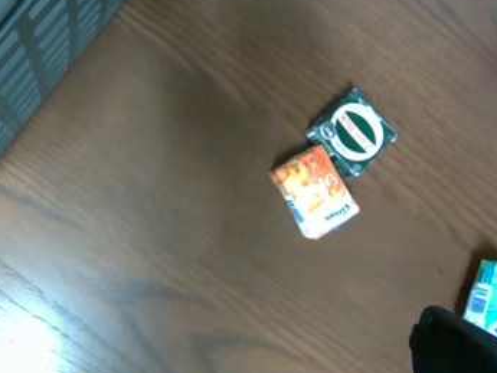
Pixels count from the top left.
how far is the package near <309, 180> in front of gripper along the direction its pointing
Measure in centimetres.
31.0 centimeters
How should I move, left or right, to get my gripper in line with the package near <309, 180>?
right
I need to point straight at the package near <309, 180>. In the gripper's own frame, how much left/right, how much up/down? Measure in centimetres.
right by 11.6 centimeters and down by 12.6 centimeters
